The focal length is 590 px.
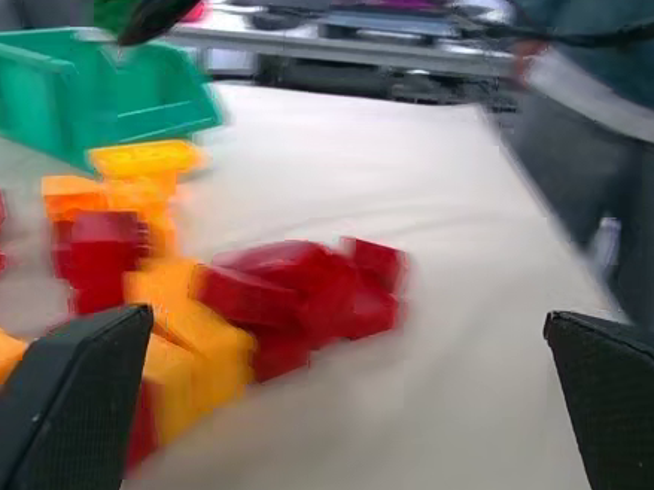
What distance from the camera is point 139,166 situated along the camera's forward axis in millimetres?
366

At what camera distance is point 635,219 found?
925mm

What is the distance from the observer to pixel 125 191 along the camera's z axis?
0.325 m

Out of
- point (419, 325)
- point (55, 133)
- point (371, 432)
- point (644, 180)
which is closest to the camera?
point (371, 432)

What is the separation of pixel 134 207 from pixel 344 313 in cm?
13.5

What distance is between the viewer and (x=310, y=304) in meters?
0.246

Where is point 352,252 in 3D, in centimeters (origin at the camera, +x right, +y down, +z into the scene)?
(1.3, 0.4, 29.7)

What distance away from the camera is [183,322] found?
22.2cm

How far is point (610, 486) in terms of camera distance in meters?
0.080

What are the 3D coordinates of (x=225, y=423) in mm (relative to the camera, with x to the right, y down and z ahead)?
(-39, 69, 222)

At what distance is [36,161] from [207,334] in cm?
33.8

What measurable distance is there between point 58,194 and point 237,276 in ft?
0.487

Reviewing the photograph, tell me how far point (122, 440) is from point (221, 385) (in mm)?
141

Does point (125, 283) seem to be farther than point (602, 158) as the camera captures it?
No

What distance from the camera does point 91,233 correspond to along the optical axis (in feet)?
0.857

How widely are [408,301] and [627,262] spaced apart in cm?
74.8

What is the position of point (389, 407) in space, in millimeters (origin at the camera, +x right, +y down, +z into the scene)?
(26, 68, 242)

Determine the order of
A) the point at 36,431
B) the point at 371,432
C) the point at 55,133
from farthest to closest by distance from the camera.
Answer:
the point at 55,133
the point at 371,432
the point at 36,431

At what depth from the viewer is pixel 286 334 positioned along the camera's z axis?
0.244 meters

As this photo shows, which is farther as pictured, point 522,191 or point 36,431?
point 522,191

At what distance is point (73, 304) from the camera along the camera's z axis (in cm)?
25.7
